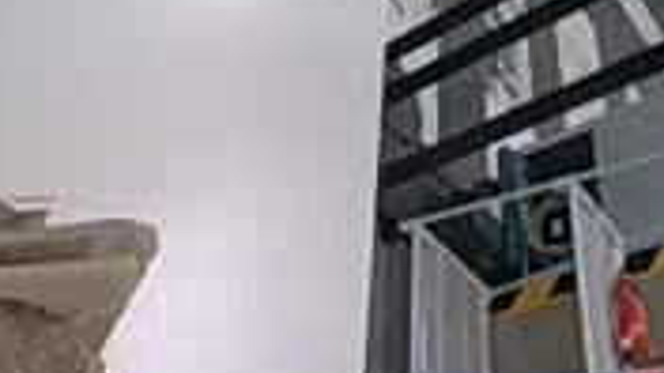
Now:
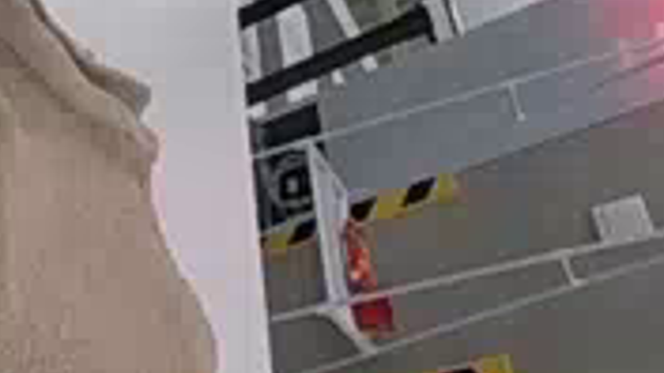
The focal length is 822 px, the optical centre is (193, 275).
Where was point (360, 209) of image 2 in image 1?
[639, 259]
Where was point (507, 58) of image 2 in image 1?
out of view
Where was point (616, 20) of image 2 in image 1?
out of view
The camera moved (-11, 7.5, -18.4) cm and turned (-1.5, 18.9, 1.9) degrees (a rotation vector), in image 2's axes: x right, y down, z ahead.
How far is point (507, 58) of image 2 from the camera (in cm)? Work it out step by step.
Match in image 1: out of view, so can't triangulate
Depth by eye ≈ 252.4 cm
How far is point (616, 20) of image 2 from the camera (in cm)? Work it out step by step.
Match in image 1: out of view, so can't triangulate
Depth by eye ≈ 238.4 cm
